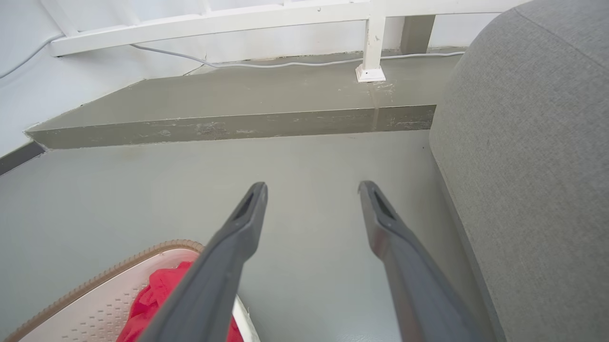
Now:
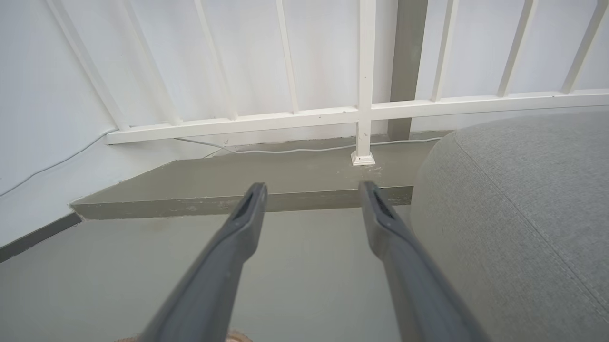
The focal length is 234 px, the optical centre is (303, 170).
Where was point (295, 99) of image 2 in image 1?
out of view
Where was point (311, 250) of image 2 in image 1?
[306, 178]
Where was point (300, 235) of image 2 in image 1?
[293, 163]
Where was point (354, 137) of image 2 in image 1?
[360, 52]
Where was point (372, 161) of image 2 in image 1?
[382, 77]
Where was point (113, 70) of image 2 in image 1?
out of view
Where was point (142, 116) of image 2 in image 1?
[92, 18]
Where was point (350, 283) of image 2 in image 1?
[350, 214]
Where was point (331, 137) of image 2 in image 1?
[332, 52]
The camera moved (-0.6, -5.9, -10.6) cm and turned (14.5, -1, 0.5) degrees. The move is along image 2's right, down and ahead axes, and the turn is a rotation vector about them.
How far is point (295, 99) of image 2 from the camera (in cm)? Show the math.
Match in image 1: out of view, so can't triangulate
Estimated depth ≈ 67.1 cm
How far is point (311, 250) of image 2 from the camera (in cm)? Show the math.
Match in image 1: (306, 178)
Lens distortion: small
With the camera's turn undone = (306, 178) rotated by (-14.5, 1, -0.5) degrees = (311, 239)
Parallax in y = 239 − 250 = -11 px
Pixels from centre = 239 − 170 = 69 px
Depth = (focal length × move down − pixels from centre × move ahead) / parallax = (234 × (-5.9) − 69 × (-10.6)) / (-11) = (-1380.6 − (-731.4)) / (-11) = -649.2 / (-11) = 59.0 cm
